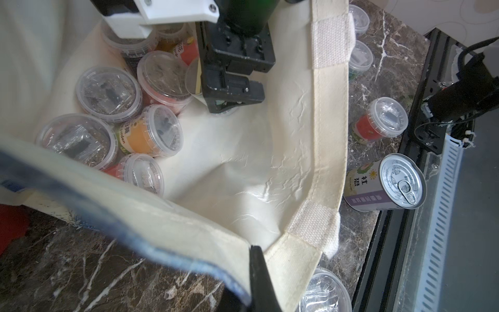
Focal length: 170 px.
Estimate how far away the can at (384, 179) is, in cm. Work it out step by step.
Actual span ~ 7.1 cm
Endpoints: (383, 158), (386, 210)
Span in pixels = sqrt((386 - 383)**2 + (210 - 158)**2) = 52 px
Depth = focal length * actual span / span in pixels = 170 * 7.1 / 52 = 23.2 cm
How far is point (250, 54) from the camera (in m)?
0.15
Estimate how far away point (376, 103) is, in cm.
30.6
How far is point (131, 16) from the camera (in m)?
0.13
